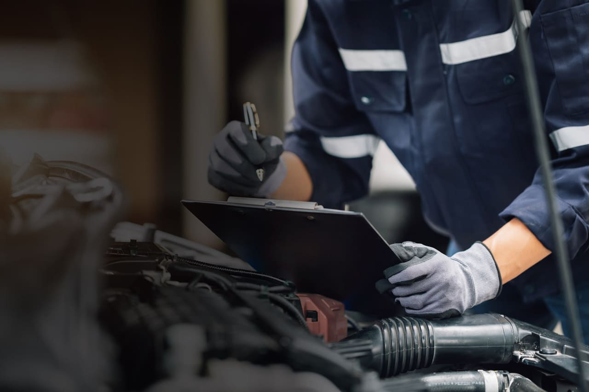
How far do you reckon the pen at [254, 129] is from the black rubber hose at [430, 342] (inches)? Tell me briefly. Around 17.9 inches.
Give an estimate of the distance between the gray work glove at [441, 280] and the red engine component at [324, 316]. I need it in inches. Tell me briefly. 6.3 inches or so.
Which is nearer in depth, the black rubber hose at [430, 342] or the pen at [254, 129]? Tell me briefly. Pretty sure it's the black rubber hose.
